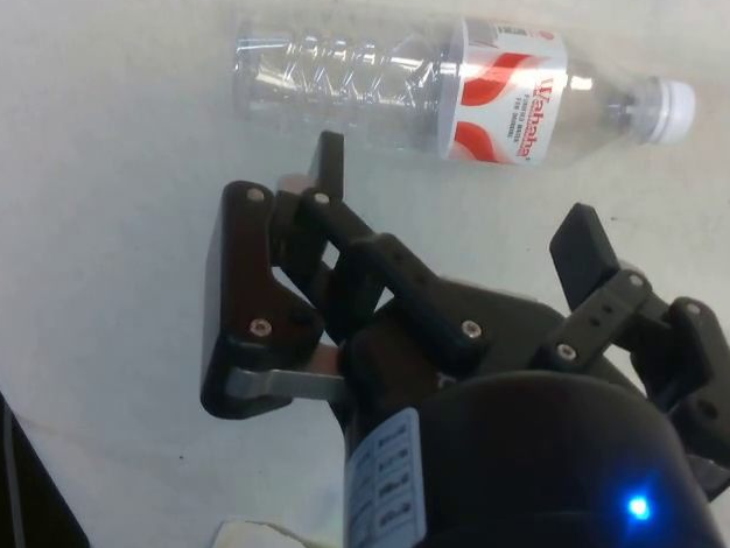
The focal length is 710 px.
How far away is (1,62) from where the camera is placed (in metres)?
0.393

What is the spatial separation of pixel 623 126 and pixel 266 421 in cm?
34.0

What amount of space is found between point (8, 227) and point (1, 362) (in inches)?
4.94

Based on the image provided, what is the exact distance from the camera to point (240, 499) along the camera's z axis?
619 mm

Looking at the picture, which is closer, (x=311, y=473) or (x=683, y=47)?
(x=683, y=47)

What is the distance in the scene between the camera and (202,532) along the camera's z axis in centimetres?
65.0

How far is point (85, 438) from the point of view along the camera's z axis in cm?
57.7

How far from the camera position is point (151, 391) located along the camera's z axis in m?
0.542

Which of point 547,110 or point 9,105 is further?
point 9,105

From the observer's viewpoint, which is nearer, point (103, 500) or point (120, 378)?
point (120, 378)

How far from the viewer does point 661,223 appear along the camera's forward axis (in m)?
0.439

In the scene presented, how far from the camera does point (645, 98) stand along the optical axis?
1.176 feet

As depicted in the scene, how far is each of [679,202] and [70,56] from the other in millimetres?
359

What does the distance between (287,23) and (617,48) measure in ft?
0.571

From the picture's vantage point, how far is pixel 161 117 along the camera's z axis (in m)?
0.409

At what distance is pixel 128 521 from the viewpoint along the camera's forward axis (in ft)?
2.115

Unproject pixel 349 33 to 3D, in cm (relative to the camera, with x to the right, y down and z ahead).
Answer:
(-0.8, -12.7, 37.7)

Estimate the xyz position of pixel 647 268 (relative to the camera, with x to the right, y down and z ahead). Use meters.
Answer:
(0.182, -0.003, 0.460)

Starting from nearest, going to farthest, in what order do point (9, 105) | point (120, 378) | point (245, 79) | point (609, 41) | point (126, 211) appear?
1. point (245, 79)
2. point (609, 41)
3. point (9, 105)
4. point (126, 211)
5. point (120, 378)

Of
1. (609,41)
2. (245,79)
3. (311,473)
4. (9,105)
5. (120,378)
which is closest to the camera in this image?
(245,79)

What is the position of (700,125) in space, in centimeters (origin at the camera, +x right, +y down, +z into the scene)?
(18.8, -8.3, 40.1)

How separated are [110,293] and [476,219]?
0.251 metres

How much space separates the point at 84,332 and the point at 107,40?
21.7cm
